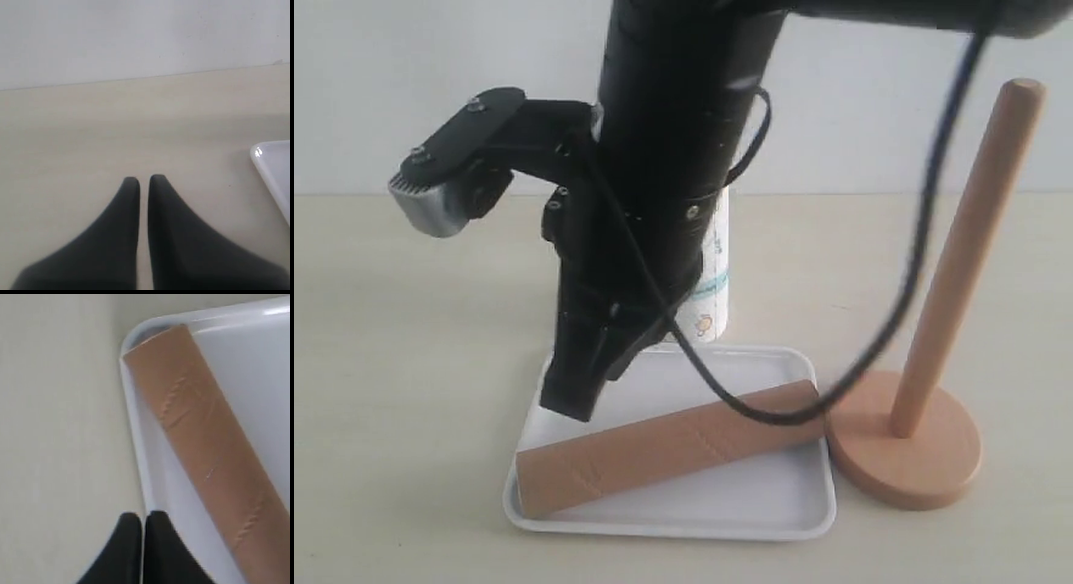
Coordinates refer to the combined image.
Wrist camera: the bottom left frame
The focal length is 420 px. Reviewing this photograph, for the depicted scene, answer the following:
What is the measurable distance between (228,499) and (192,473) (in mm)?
30

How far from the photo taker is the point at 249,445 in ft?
0.967

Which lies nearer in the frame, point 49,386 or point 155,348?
point 155,348

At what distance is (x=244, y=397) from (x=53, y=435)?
0.148 meters

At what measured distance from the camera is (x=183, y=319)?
12.06 inches

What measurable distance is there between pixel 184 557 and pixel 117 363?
0.239 metres

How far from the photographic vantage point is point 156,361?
0.279m

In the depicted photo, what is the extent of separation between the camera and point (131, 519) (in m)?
0.111

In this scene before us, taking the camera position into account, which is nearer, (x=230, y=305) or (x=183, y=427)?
(x=183, y=427)

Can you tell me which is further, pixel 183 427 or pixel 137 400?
pixel 137 400

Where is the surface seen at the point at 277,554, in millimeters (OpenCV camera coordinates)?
(89, 78, 284)

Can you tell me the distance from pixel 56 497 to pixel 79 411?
6.7 centimetres

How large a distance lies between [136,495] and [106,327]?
0.423 ft

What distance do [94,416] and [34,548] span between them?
11.0 centimetres

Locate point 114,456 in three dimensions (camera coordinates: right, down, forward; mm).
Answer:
(-23, 13, 318)

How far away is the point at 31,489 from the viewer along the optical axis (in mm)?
318

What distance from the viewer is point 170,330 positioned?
282mm

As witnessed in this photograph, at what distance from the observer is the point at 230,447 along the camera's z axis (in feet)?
0.926

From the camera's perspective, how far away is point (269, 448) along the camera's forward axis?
1.050 ft

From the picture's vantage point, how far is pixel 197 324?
30.9 cm

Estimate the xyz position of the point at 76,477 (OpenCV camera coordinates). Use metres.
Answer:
(-0.052, 0.029, 0.318)
